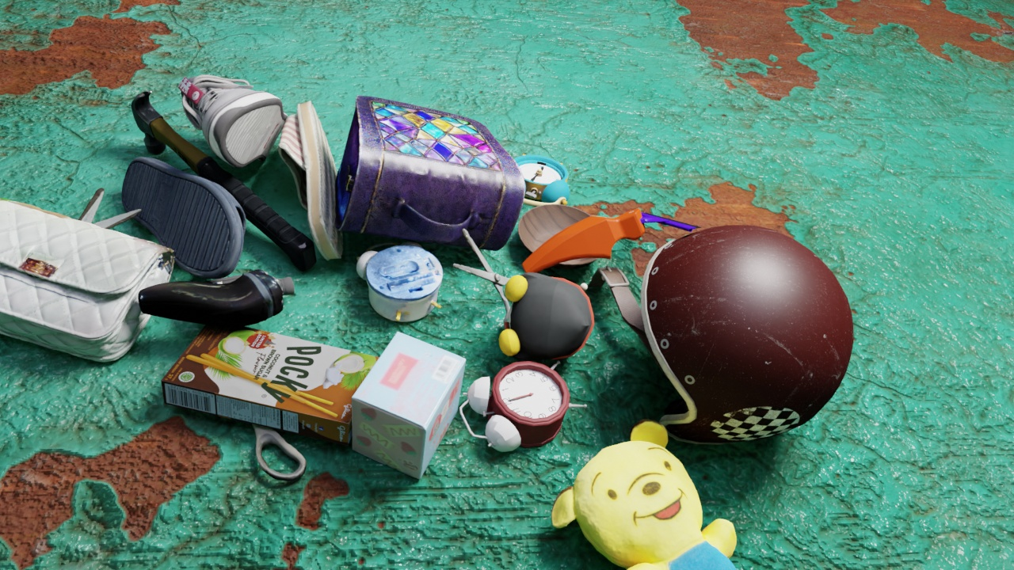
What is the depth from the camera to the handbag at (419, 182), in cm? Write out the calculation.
Opposite edges: (341, 162), (523, 196)
Physical span across the view ~ 22.9 cm
Apparent span = sqrt((523 - 341)**2 + (196 - 162)**2) = 185 px
Focal length ~ 730 px
Distance from the camera = focal length * physical span / apparent span = 730 * 22.9 / 185 = 90.4 cm
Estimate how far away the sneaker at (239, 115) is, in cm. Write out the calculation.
Opposite edges: (187, 116), (286, 116)
Physical span across the view ~ 12.2 cm
Apparent span = 286 - 187 = 99 px
Distance from the camera = focal length * physical span / apparent span = 730 * 12.2 / 99 = 90.0 cm
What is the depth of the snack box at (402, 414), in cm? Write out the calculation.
Opposite edges: (433, 345), (375, 461)
Physical span across the view ~ 12.7 cm
Apparent span = sqrt((433 - 375)**2 + (461 - 345)**2) = 130 px
Distance from the camera = focal length * physical span / apparent span = 730 * 12.7 / 130 = 71.3 cm
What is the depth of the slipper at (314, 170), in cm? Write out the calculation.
Opposite edges: (287, 117), (340, 258)
Physical span across the view ~ 19.3 cm
Apparent span = sqrt((340 - 287)**2 + (258 - 117)**2) = 151 px
Distance from the camera = focal length * physical span / apparent span = 730 * 19.3 / 151 = 93.3 cm
